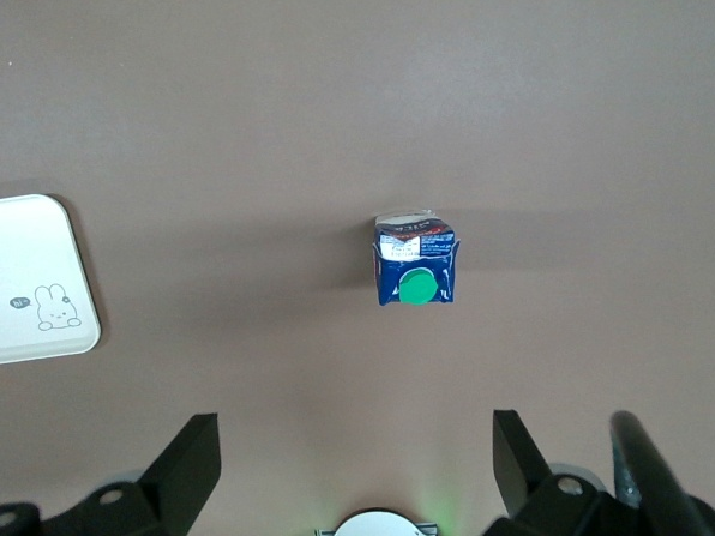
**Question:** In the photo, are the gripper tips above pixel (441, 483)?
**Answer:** Yes.

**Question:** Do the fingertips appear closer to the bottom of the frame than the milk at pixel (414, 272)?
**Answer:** Yes.

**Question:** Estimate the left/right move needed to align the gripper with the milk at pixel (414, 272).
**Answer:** 4 centimetres to the right, roughly.

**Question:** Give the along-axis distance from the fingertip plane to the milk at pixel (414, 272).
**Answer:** Estimated 24 centimetres.

